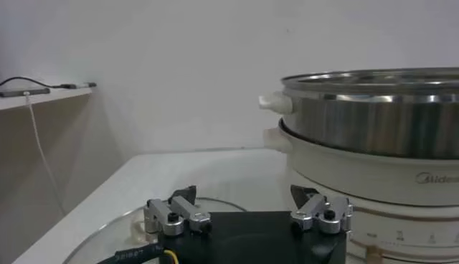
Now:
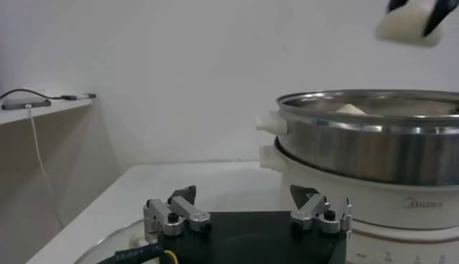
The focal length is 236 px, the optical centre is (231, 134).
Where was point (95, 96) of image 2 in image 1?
[95, 85]
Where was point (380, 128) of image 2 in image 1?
[391, 98]
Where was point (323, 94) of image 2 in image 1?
[329, 75]
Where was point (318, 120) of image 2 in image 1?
[325, 94]
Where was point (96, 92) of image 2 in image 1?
[96, 81]
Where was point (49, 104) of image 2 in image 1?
[47, 92]
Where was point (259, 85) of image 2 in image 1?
[261, 70]
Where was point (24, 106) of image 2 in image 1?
[22, 93]
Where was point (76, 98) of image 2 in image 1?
[75, 87]
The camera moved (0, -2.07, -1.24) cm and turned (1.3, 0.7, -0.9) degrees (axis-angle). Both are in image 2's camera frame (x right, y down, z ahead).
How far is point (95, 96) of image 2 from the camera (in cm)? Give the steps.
In image 1: (95, 85)
Lens distortion: small
Corrected for the turn = (95, 85) rotated by (-1.3, -0.7, 0.9) degrees = (93, 88)
Shift in y = 88 − 96 = -8 px, too small to triangulate
Depth ≈ 68.3 cm
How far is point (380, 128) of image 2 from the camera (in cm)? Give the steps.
In image 1: (391, 98)
Lens distortion: small
Corrected for the turn = (391, 98) rotated by (-1.3, -0.7, 0.9) degrees = (387, 106)
Shift in y = 106 − 128 = -22 px
Pixels from centre = 106 − 134 = -28 px
Depth = (focal length × move down − pixels from centre × move ahead) ÷ shift = (236 × (-2.07) − (-28) × (-1.24)) ÷ (-22) = (-488.52 − 34.72) ÷ (-22) = -523.24 ÷ (-22) = 23.8 cm
